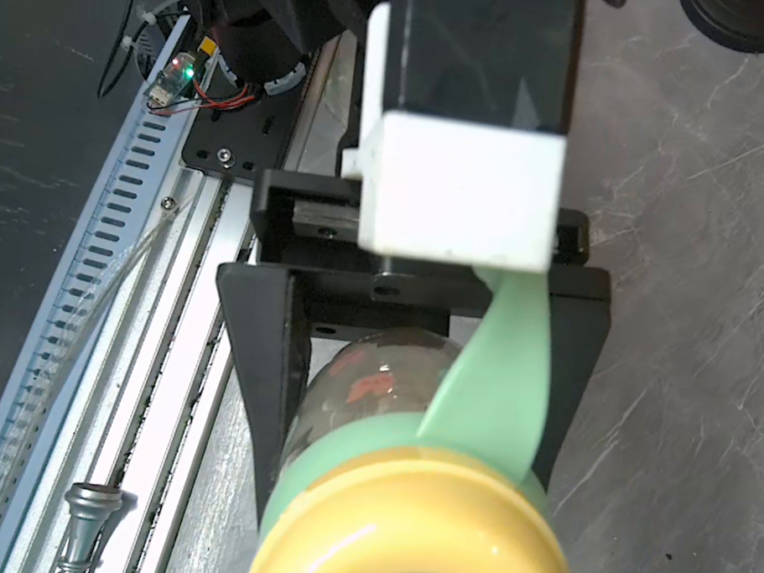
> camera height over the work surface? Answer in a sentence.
The camera is at 37.8 cm.
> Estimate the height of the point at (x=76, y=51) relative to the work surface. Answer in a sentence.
It's 0.0 cm up.
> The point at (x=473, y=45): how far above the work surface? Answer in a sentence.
Its height is 31.0 cm.
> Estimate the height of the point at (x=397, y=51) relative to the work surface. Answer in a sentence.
It's 30.9 cm up.
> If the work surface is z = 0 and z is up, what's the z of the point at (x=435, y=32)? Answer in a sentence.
It's 31.1 cm up.
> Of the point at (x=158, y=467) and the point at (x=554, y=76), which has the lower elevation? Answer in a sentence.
The point at (x=158, y=467) is lower.
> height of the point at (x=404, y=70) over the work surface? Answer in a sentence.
It's 30.9 cm up.
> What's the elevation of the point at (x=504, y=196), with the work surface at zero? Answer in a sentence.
It's 30.1 cm up.
